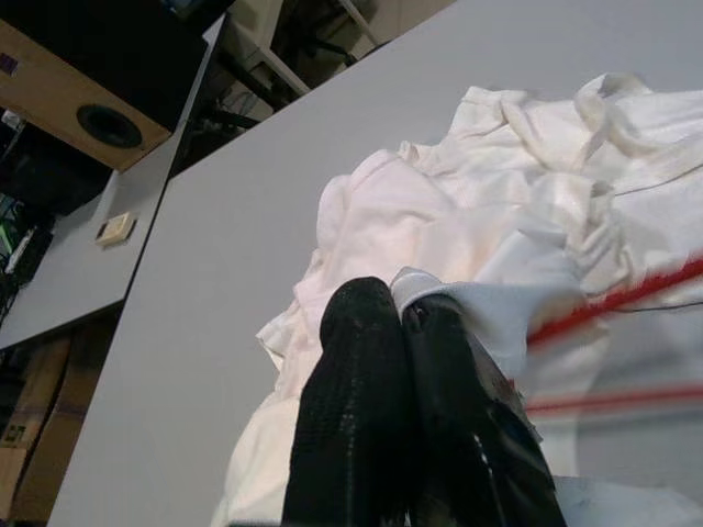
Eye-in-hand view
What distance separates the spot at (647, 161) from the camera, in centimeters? approx. 23.3 cm
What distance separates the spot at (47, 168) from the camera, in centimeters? approx. 90.4 cm
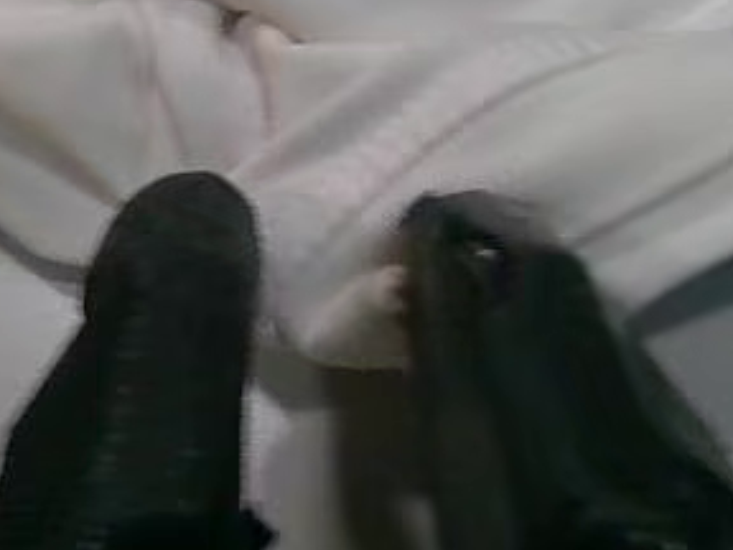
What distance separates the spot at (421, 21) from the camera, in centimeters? approx. 11.8 cm
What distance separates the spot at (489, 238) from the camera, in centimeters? approx. 9.1 cm
